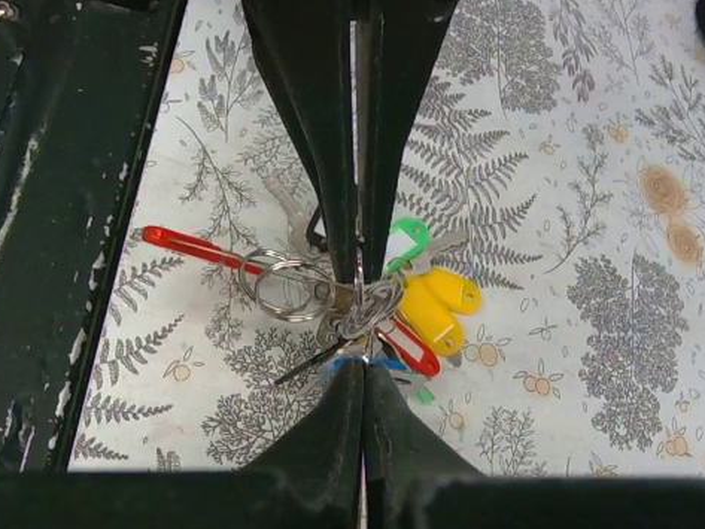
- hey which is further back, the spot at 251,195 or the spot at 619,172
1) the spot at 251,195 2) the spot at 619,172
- 2
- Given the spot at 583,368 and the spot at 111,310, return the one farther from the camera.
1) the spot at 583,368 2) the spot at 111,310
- 1
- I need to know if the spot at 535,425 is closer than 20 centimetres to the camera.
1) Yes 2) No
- 2
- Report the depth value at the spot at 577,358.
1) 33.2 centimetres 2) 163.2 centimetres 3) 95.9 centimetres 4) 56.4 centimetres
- 1
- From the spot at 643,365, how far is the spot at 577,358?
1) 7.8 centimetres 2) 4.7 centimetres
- 2
